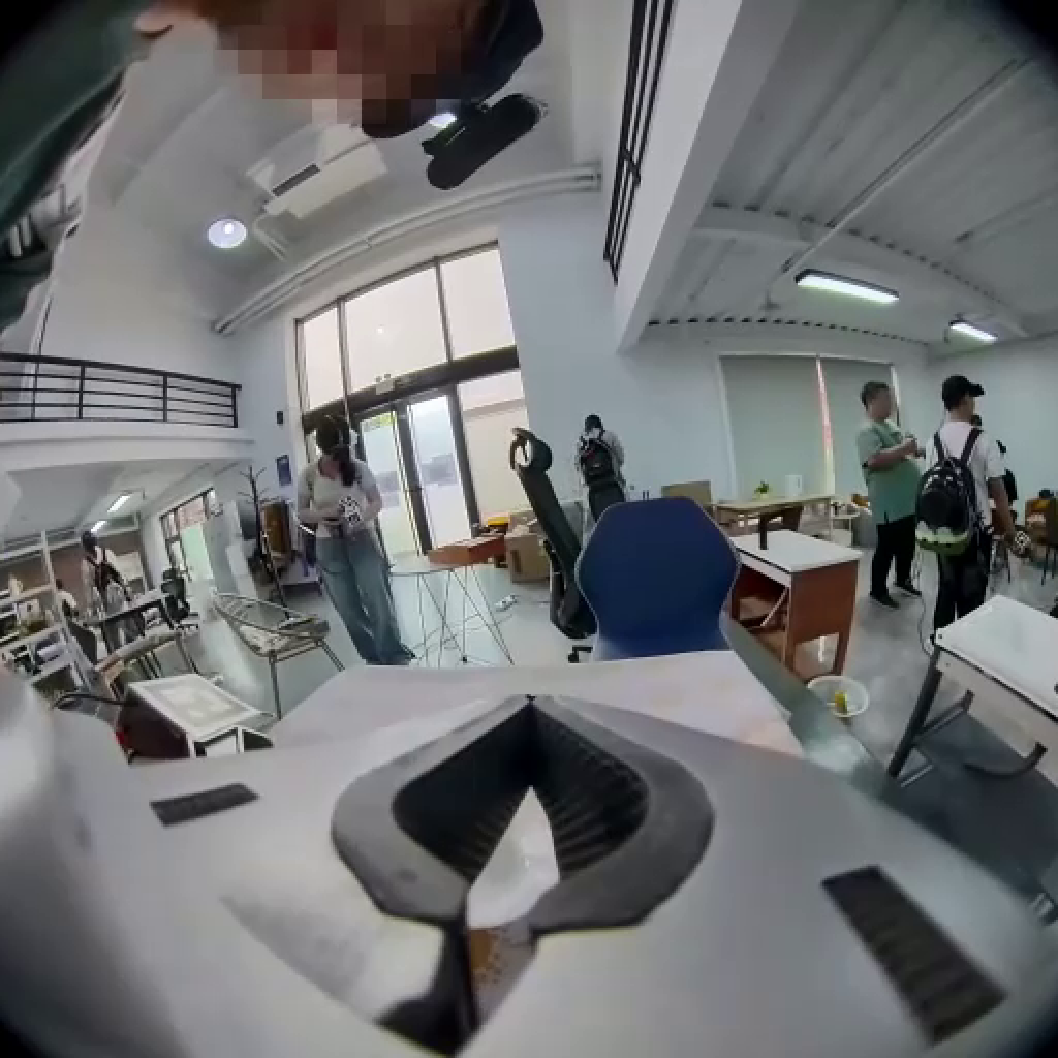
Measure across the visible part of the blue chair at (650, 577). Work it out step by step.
True size ≈ 44.2 cm
Edge pixels: (580, 584), (738, 570)
Size in the image = √((738 - 580)² + (584 - 570)²) = 159 px
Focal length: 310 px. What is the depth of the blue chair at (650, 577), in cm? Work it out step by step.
Depth = focal length · true size / size in the image = 310 · 44.2 / 159 = 86.2 cm
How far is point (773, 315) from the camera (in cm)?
264.2
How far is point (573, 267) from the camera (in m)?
3.044
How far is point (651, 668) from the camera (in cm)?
37.8
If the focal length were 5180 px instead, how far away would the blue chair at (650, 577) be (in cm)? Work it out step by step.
Depth = focal length · true size / size in the image = 5180 · 44.2 / 159 = 1440.0 cm
